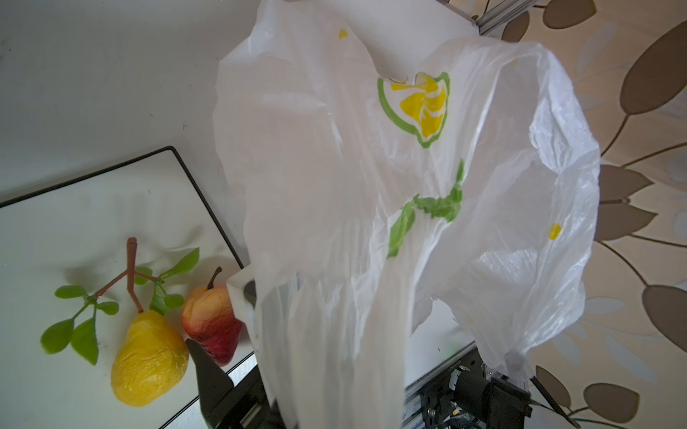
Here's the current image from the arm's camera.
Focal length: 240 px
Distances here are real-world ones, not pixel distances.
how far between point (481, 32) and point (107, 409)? 95.9 centimeters
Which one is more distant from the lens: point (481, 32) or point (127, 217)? point (481, 32)
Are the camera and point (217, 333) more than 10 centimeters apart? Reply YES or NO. YES
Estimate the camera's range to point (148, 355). 18.5 centimeters
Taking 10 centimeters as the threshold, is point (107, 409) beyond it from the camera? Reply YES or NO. YES
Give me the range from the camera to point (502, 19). 61.7 centimeters
